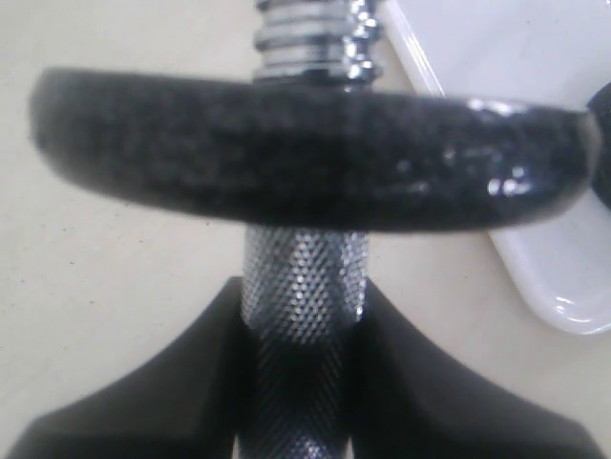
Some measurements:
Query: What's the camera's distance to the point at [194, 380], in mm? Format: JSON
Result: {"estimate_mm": 74}
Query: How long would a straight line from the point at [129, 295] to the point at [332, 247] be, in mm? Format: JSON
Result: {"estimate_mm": 163}
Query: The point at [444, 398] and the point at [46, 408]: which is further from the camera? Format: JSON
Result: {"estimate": "point at [46, 408]"}
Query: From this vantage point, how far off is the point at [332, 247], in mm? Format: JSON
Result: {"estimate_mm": 93}
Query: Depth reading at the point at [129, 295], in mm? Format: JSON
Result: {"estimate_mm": 225}
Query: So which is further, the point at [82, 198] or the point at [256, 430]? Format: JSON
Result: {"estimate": "point at [82, 198]"}
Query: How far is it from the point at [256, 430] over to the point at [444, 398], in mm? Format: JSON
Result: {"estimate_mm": 47}
